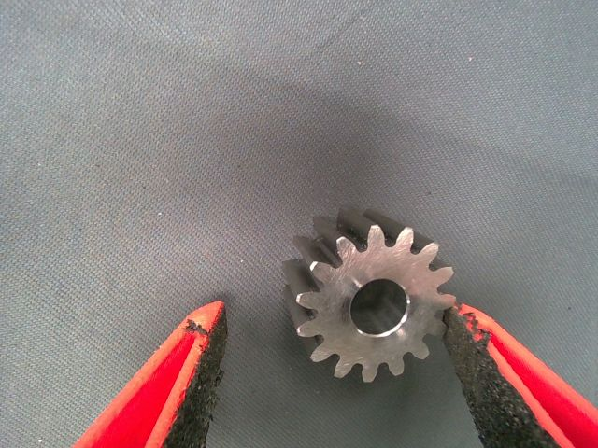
> Does the smaller gear at (373, 301) appear closer to the camera than the spot at (552, 87) in this picture? Return a boolean.
True
> Does the spot at (553, 85) appear closer to the camera than the spot at (325, 266) in this picture? Return a boolean.
False
> Does the spot at (458, 187) appear closer to the camera than the spot at (149, 93) in this picture? Return a boolean.
False
> What's the distance to the spot at (214, 104) from the camera position? Answer in inches.
3.8 in.
> how far away is the spot at (24, 122) from the camera in this shot
Answer in inches.
3.5 in.
> How far apart are the spot at (552, 87) and the smaller gear at (373, 301) in real space, point to point? Answer in inches.
3.7 in.
> Checking: how far is the spot at (214, 104) from the spot at (325, 266)? Answer in inches.
2.1 in.
